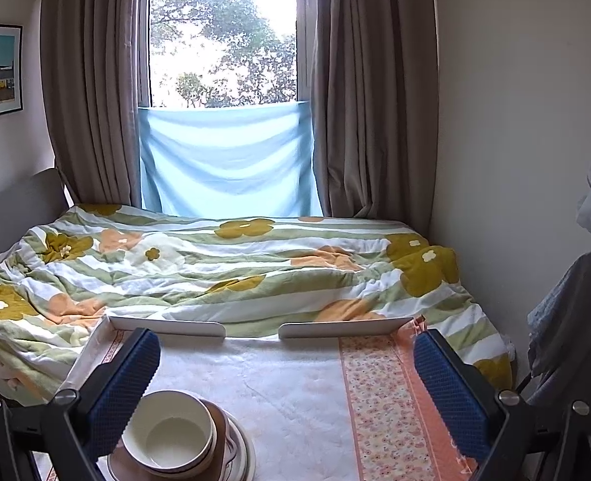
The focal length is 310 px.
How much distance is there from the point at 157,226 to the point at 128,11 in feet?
4.16

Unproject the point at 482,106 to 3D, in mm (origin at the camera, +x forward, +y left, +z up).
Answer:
(997, -780, 555)

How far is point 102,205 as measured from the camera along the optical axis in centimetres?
151.4

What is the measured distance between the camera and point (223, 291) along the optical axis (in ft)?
2.92

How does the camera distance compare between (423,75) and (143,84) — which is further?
(143,84)

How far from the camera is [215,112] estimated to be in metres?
1.55

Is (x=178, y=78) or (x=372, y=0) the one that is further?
(x=178, y=78)

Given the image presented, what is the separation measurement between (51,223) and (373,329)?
5.502ft

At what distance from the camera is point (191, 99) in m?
1.57

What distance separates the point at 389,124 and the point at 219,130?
0.91 meters

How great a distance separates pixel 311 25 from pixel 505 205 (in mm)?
1343

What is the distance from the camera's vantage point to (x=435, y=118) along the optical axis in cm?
138.1

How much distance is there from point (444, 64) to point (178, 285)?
5.227ft

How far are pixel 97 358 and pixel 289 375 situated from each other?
382 mm

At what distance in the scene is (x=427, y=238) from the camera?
1.59 meters

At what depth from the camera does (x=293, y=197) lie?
5.829 ft

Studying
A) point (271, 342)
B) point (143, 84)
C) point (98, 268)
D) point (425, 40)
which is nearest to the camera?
point (271, 342)

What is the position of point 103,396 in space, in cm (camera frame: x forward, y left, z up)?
(6.9, 5.7, -4.6)

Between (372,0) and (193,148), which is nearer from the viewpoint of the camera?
(372,0)

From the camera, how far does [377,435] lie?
37.1cm

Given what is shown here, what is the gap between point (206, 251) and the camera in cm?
121.3

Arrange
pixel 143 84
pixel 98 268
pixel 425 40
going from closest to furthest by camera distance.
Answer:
pixel 98 268 → pixel 425 40 → pixel 143 84

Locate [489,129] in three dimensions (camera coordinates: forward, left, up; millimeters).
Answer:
(981, -780, 446)
